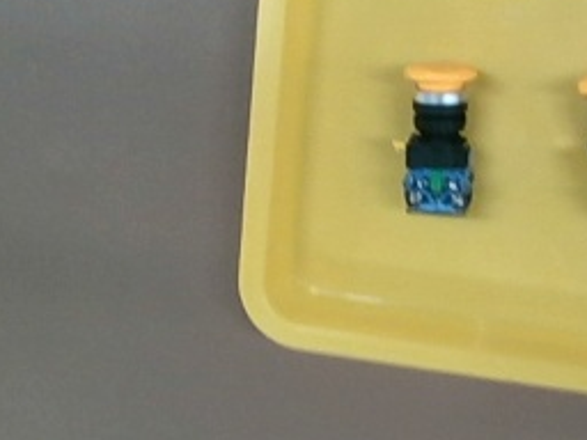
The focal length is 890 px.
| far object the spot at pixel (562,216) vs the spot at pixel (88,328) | the spot at pixel (88,328) |
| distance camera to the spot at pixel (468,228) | 49.2 centimeters |
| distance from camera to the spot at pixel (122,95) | 52.5 centimeters |
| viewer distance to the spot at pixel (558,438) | 50.7 centimeters |
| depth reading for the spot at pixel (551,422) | 50.6 centimeters |
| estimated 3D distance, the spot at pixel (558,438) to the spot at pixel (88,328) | 28.9 centimeters |
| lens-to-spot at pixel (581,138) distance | 46.4 centimeters |
